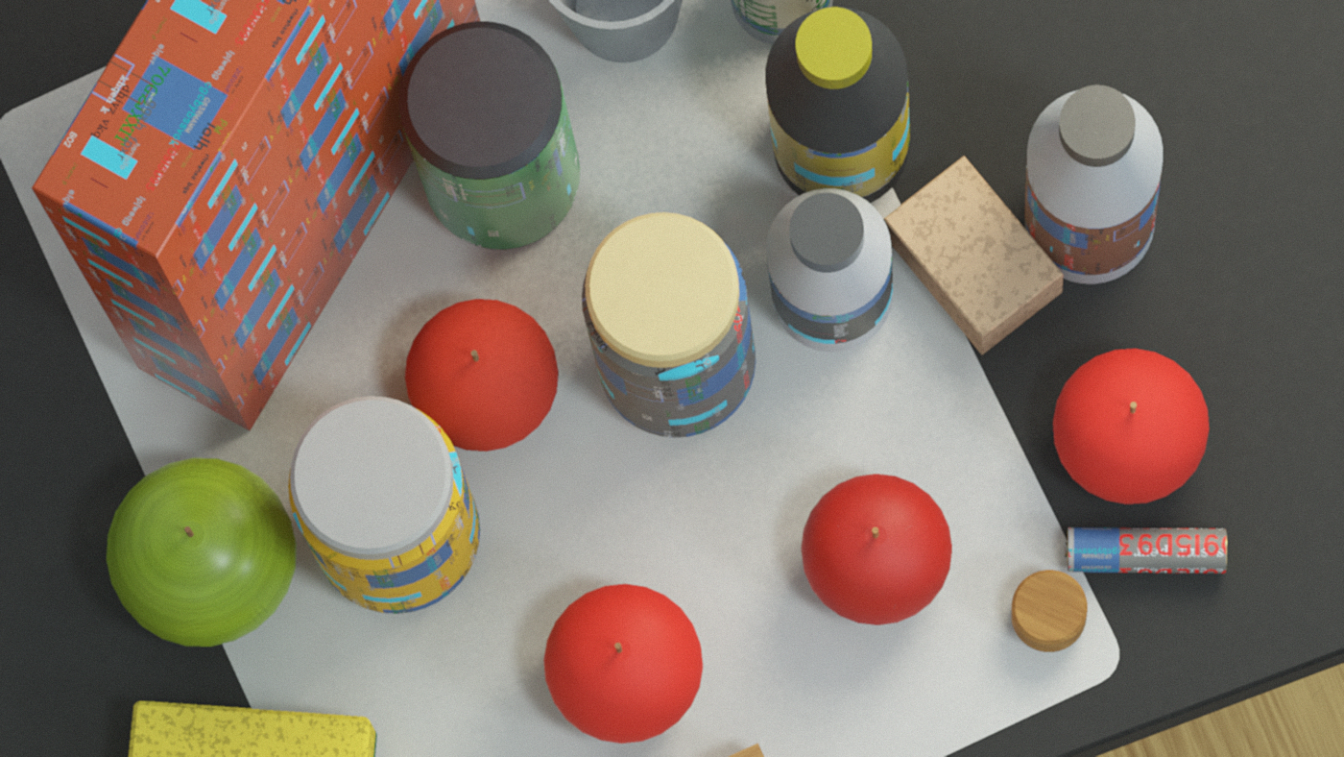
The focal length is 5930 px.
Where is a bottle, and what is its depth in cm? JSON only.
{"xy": [1093, 183], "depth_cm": 235.6}
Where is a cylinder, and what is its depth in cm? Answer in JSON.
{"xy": [1049, 611], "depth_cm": 242.5}
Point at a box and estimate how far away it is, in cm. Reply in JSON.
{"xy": [973, 255], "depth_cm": 244.9}
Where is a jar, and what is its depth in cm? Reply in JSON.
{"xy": [669, 325], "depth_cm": 234.3}
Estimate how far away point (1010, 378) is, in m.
2.470
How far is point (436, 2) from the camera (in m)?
2.395
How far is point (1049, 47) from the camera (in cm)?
250.2
